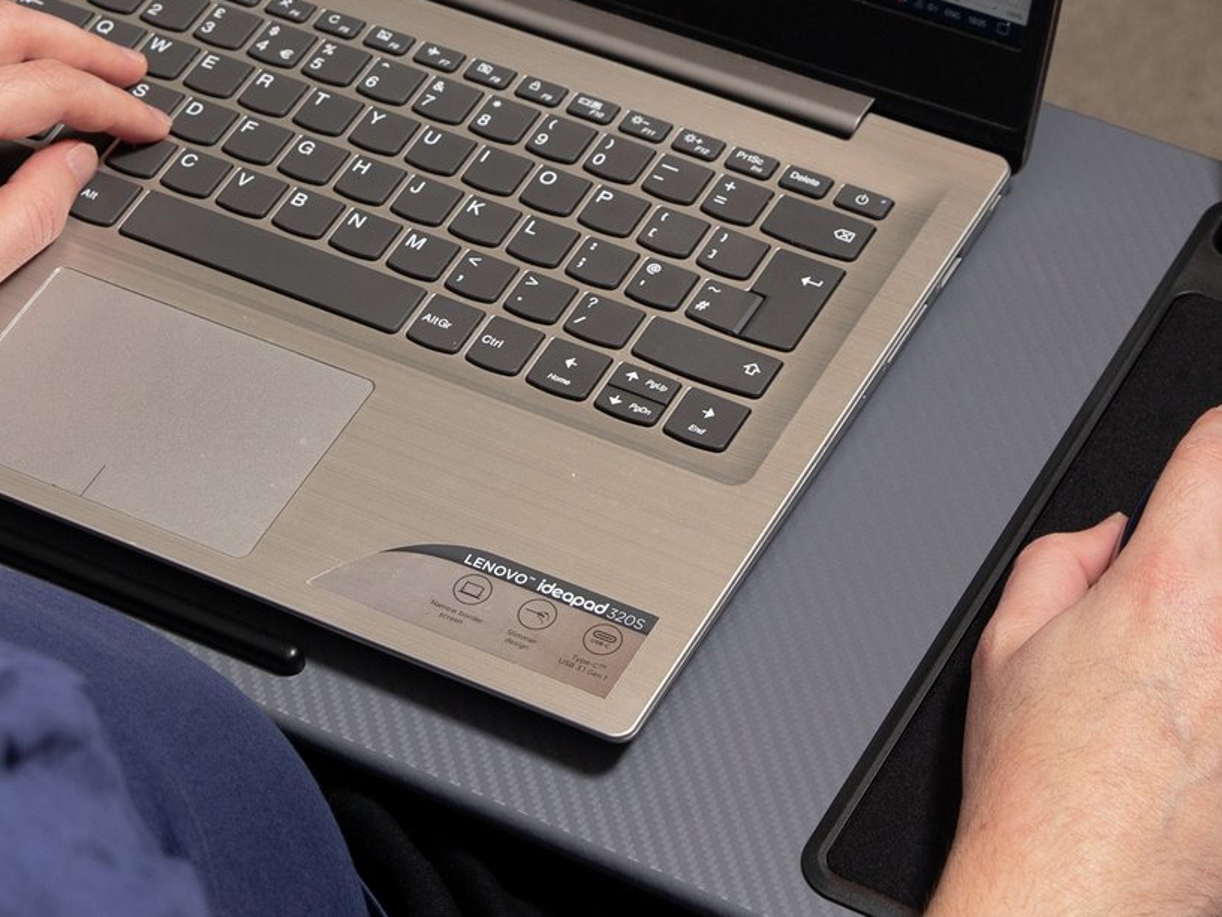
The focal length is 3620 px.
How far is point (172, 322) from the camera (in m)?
1.05
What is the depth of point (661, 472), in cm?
101.3
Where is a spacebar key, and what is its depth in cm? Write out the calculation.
Position in the image: (276, 261)
Edge pixels: (132, 212), (414, 312)
Size in the image = sqrt((414 - 132)^2 + (312 - 212)^2) = 299 px
Actual size ≈ 8.8 cm
Depth = focal length * actual size / size in the image = 3620 * 8.8 / 299 = 106.5 cm
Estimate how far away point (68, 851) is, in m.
0.70
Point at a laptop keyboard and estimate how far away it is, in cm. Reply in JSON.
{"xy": [456, 198], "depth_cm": 108.1}
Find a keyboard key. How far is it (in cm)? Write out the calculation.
Position in the image: (706, 357)
Edge pixels: (640, 336), (774, 379)
Size in the image = sqrt((774 - 640)^2 + (379 - 336)^2) = 141 px
Actual size ≈ 4.0 cm
Depth = focal length * actual size / size in the image = 3620 * 4.0 / 141 = 102.7 cm
